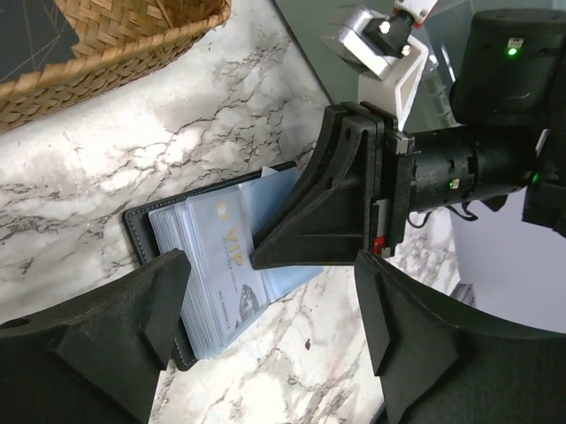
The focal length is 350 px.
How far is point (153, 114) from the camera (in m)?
0.214
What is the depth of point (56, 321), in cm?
7.4
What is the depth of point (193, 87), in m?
0.237
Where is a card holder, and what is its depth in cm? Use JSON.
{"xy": [136, 216], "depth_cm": 19.7}
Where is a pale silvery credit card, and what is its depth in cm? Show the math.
Position in the image: (236, 289)
Opposite edges: (213, 196), (245, 323)
Size in the image = √((245 - 213)² + (323 - 196)²) = 131 px
Actual size ≈ 8.8 cm
Depth = focal length × actual size / size in the image = 350 × 8.8 / 131 = 23.5 cm
